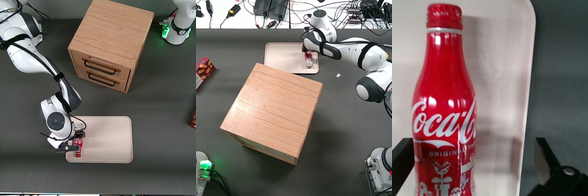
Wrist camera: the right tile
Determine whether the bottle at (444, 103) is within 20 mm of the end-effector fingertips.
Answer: no
